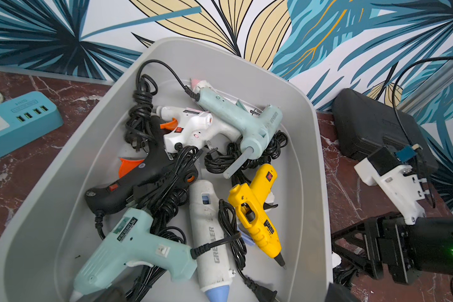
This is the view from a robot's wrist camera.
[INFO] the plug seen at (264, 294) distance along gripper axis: 12 cm.
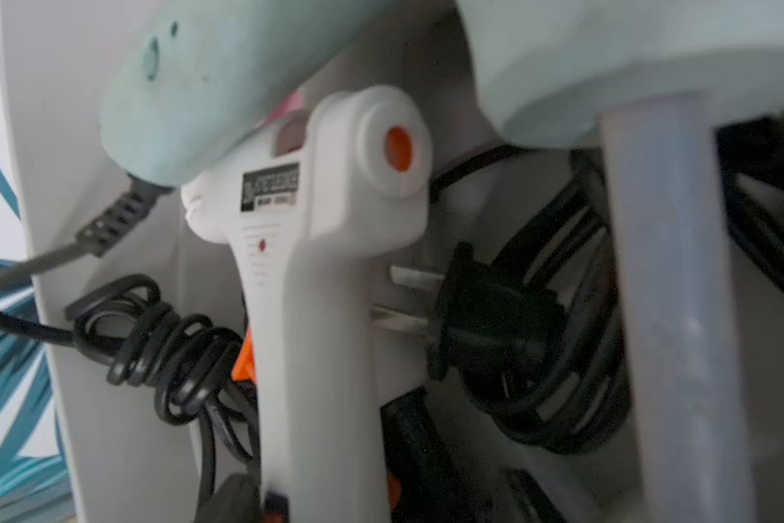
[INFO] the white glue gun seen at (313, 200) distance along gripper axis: 2 cm.
